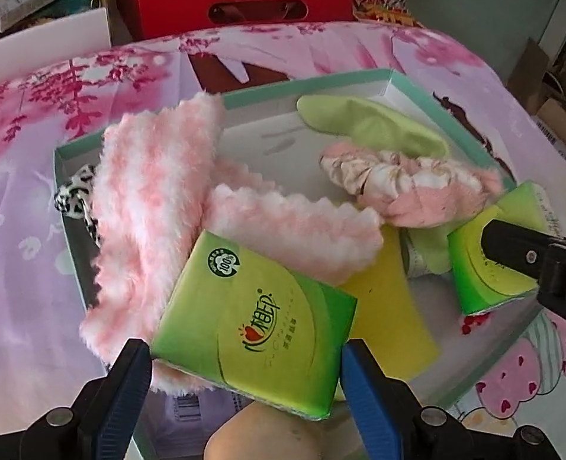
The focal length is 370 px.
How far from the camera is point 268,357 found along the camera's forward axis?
0.364ft

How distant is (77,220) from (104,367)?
3.06 inches

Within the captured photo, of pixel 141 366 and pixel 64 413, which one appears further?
pixel 141 366

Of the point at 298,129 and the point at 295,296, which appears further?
the point at 298,129

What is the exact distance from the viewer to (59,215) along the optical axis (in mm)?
199

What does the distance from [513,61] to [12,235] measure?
1846 mm

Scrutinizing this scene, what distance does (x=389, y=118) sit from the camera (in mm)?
229

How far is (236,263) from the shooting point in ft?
0.405

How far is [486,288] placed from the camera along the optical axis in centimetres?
15.3

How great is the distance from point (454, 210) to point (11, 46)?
1.402 ft

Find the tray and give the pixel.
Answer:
[138,444]

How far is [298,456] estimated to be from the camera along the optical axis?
12.5 cm

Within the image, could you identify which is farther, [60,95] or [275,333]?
[60,95]

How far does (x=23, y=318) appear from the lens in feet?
0.517

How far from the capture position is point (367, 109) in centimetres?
24.0

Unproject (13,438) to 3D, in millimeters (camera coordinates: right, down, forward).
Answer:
(-64, 50, 59)

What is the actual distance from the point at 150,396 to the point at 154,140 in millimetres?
113

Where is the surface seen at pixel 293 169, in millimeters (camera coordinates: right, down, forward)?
(7, -41, 248)
